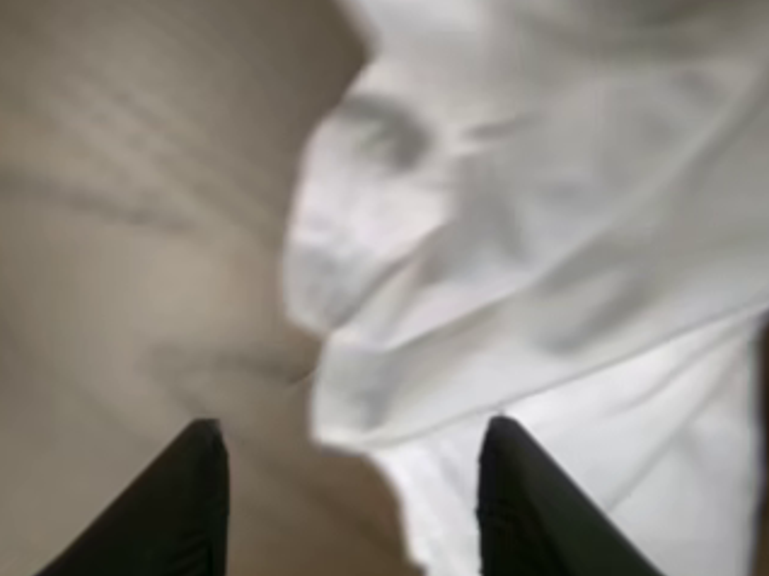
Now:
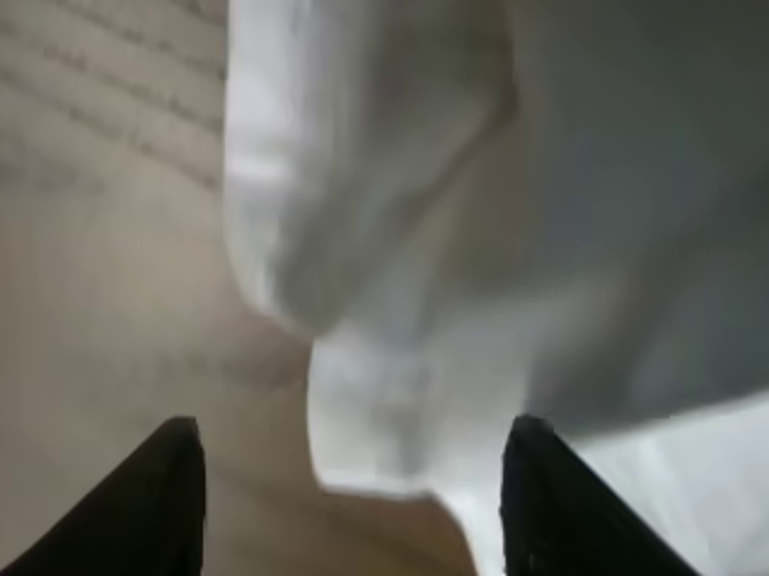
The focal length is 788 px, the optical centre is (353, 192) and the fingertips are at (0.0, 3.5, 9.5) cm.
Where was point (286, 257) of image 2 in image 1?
[318, 290]
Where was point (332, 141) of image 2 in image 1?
[352, 225]
